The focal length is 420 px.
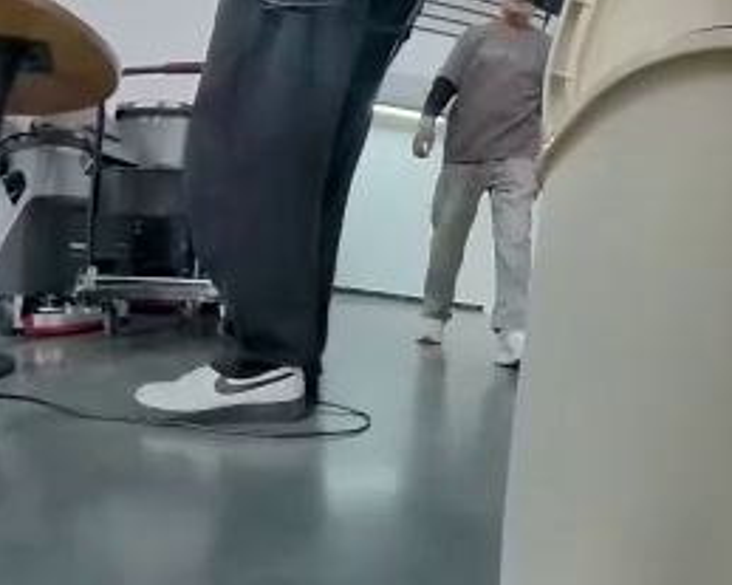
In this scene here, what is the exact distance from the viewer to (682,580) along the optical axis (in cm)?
10.0

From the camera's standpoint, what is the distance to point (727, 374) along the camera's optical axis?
98mm

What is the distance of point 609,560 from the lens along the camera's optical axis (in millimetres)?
126

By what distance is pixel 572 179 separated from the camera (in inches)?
7.09

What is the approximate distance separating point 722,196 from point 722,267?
2.3 cm

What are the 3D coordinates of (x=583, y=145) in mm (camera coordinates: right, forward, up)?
(87, 173, 69)

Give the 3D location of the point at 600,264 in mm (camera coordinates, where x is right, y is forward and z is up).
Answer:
(86, 149, 15)

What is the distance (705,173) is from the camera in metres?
0.11

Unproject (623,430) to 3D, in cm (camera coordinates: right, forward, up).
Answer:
(8.9, 12.8, -4.8)

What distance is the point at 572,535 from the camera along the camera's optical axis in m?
0.15

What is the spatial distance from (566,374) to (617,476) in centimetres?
4.9

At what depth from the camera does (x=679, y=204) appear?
117mm

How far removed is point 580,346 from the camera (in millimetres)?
154

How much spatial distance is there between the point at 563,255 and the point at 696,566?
14.3cm

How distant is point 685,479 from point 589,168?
0.13 meters

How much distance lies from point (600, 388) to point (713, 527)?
6.9cm

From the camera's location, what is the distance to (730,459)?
9.5cm
